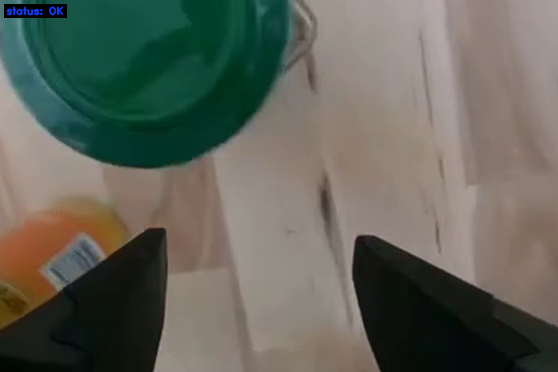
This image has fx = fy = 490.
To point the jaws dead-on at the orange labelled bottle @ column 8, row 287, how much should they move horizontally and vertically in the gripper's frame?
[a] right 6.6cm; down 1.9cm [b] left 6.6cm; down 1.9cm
[b]
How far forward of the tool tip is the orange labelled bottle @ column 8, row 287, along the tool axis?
1.4cm
